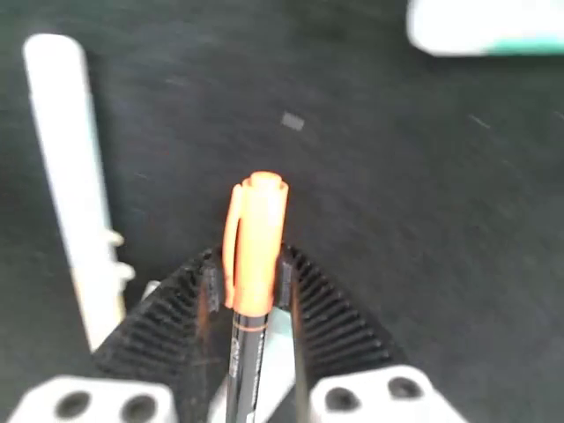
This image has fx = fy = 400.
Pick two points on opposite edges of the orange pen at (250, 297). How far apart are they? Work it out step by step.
Physical size ≈ 1.6 cm
Edges: (225, 294), (272, 300)
Size in pixels = √((272 − 225)² + (300 − 294)²) = 47 px
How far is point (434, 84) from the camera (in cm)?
12.3
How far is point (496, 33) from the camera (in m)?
0.109
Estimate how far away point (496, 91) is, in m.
0.124
